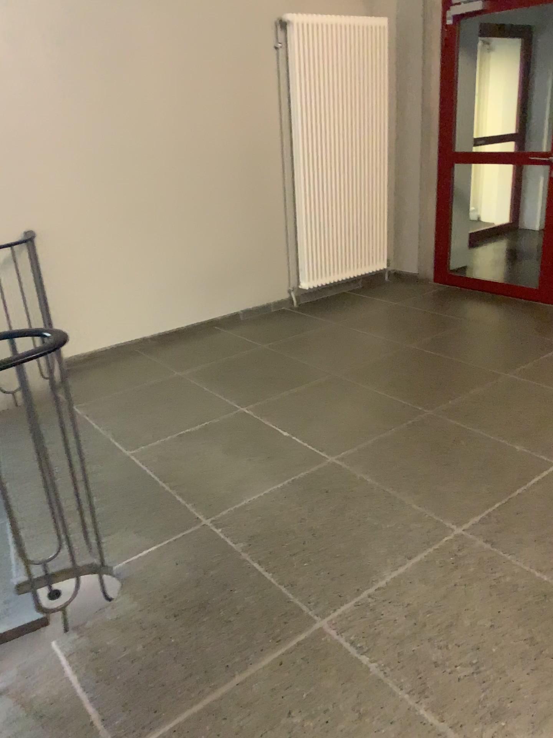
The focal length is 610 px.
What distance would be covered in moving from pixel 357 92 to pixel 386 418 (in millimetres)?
2971

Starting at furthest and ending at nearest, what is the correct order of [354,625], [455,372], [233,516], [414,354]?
1. [414,354]
2. [455,372]
3. [233,516]
4. [354,625]

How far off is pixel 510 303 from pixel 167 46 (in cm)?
310

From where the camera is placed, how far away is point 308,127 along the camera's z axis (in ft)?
15.4

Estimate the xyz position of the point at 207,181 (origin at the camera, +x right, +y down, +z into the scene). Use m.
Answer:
(-0.49, -1.30, 4.42)

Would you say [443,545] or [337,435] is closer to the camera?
[443,545]

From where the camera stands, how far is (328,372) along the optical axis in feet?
12.2

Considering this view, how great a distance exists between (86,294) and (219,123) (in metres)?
1.53

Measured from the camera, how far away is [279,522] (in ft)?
7.81

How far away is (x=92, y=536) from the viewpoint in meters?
2.28

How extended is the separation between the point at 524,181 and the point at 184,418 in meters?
3.27

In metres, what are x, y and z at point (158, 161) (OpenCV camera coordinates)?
(-0.79, -1.35, 4.15)

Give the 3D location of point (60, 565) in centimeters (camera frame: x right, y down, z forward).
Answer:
(-80, 76, 228)

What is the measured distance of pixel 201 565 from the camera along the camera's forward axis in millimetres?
2166

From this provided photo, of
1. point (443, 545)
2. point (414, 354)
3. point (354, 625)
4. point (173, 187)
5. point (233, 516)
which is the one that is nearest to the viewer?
point (354, 625)

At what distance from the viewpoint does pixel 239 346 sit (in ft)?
14.0

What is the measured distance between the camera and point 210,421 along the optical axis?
127 inches

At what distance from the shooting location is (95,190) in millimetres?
3936

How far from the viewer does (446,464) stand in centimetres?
267

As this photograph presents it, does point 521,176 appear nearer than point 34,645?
No

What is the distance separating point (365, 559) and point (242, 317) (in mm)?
2962

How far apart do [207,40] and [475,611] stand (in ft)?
12.6

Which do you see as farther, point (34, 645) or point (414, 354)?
point (414, 354)
